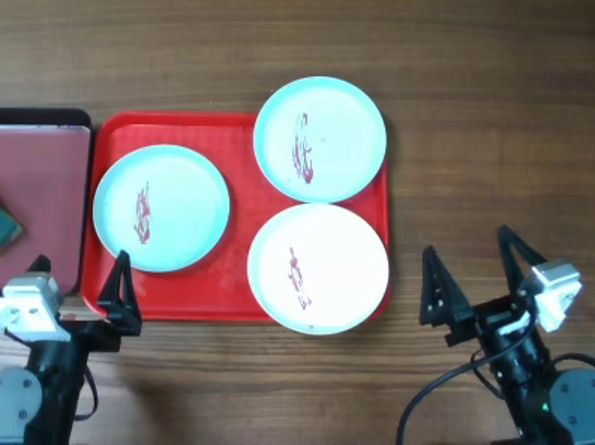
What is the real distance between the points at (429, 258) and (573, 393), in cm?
18.7
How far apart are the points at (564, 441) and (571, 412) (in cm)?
3.0
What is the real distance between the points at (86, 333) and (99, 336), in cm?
1.4
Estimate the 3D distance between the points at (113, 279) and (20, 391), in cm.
15.4
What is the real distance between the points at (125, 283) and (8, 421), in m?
0.200
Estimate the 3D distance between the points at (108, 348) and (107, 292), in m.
0.068
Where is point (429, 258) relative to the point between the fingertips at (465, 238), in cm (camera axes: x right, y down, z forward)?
-4.4, 2.0, -2.4
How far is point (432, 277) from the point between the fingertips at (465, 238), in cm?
5.9
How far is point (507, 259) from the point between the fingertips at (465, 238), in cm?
5.9
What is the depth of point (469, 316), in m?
0.664
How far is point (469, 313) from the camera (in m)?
0.652
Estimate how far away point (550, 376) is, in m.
0.599
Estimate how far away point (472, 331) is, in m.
0.661
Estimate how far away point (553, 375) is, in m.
0.595
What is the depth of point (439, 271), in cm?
68.1
